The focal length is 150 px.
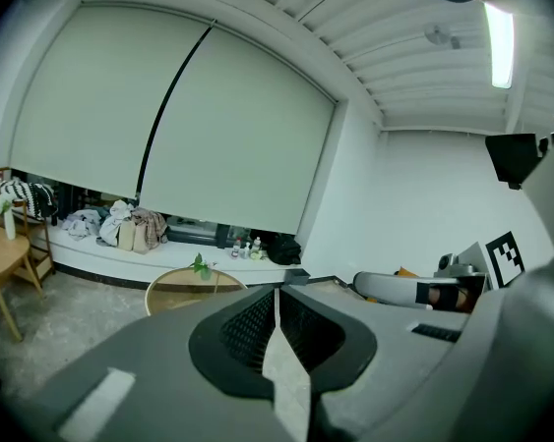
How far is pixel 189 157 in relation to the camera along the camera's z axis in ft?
3.605

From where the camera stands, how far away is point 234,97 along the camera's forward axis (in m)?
1.095

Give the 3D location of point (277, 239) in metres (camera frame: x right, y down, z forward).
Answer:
(-0.001, 0.212, 1.724)

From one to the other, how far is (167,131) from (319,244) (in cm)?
201.3

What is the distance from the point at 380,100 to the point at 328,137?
1.136 meters

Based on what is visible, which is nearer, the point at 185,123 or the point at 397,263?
the point at 185,123

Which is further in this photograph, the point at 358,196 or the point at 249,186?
the point at 358,196

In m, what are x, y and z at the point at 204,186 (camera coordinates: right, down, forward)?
(-0.647, -0.307, 1.233)

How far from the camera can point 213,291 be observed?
1.042 m

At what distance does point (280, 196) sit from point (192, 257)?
3.548 ft

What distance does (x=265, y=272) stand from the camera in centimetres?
160.1

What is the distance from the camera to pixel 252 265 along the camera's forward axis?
147.9cm

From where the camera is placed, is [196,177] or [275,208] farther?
[275,208]

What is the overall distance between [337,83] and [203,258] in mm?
2436

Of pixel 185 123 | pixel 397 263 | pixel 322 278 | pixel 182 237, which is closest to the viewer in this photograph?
pixel 185 123

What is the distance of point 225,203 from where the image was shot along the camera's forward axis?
4.515 feet

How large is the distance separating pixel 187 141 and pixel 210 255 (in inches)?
40.73

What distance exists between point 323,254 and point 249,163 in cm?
151.8

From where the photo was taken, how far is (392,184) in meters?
1.881

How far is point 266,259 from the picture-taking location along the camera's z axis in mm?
1623

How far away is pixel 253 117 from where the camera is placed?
4.056ft

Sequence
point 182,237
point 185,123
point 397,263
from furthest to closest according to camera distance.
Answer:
1. point 397,263
2. point 182,237
3. point 185,123

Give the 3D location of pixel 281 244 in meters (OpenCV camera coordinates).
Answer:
(0.053, 0.255, 1.626)
